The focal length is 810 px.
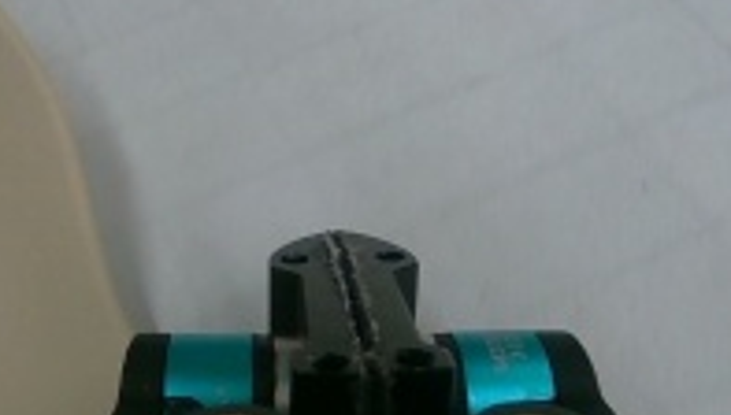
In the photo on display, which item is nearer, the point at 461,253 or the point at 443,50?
the point at 461,253

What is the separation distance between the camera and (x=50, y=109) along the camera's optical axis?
10.9cm

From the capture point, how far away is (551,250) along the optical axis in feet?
0.39

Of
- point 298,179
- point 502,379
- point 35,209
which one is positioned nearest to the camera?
point 502,379

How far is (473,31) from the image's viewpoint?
0.466 ft

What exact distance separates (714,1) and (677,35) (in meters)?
0.01

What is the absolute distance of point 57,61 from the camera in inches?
5.44

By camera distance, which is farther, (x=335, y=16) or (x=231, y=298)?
(x=335, y=16)

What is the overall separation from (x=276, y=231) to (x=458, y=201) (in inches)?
1.08

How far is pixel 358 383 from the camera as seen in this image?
0.07 m

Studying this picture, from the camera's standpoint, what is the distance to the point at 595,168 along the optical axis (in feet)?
0.42

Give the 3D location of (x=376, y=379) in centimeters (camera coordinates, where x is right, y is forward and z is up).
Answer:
(0.1, 7.5, -1.6)

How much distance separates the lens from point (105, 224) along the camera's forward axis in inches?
4.35

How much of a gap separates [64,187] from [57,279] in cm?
1.3

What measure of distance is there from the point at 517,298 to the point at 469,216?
0.048ft

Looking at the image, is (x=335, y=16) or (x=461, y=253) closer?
(x=461, y=253)

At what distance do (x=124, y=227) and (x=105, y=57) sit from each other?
0.133 feet

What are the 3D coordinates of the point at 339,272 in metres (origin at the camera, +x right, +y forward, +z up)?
(-0.003, 0.092, -0.007)

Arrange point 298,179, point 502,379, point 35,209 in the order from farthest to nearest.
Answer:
point 298,179 → point 35,209 → point 502,379

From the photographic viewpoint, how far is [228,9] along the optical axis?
145mm

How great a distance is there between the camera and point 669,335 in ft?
0.37

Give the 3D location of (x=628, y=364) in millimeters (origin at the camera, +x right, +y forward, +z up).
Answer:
(34, 111, -21)

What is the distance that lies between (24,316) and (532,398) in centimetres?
6.3
